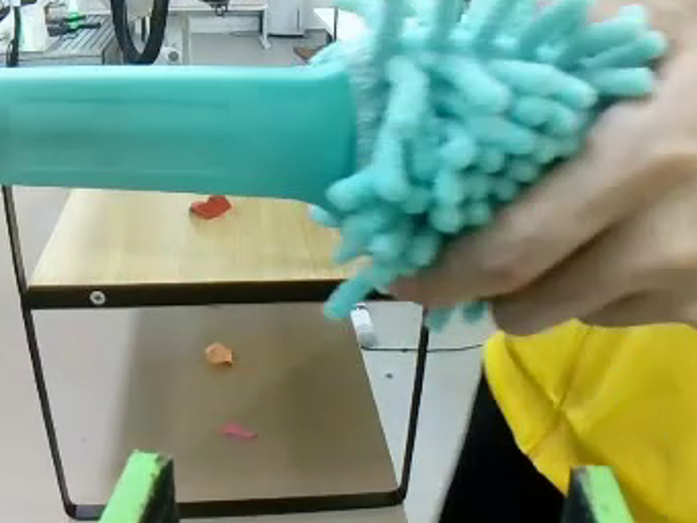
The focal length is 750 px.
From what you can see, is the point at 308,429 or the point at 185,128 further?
the point at 308,429

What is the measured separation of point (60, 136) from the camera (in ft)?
0.50

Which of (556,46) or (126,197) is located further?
(126,197)

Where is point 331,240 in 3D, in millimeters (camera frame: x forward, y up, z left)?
(371, 10, 9)

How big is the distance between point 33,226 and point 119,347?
0.32 m

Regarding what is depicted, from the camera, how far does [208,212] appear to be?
409 millimetres

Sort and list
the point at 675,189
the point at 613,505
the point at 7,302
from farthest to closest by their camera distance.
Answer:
the point at 7,302
the point at 675,189
the point at 613,505

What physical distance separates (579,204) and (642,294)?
0.03 metres

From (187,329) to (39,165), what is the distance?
1.533 ft

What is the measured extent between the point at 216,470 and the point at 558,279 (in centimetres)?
34.8

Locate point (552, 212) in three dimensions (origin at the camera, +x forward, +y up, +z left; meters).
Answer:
(0.143, 0.010, -0.040)

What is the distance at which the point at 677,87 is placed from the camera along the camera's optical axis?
143 millimetres

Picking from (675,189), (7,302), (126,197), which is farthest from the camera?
(7,302)

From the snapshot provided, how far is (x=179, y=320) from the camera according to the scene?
627mm

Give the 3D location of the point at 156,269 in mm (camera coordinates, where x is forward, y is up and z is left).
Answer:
(354, -4, 93)

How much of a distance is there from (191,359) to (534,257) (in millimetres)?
460

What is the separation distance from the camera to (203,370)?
0.56 m

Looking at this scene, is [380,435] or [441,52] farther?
[380,435]

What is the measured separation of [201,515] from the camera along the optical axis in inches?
16.61

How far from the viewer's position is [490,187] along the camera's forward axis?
144mm

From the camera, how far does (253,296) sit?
0.34 metres

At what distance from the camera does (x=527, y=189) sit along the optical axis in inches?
5.74
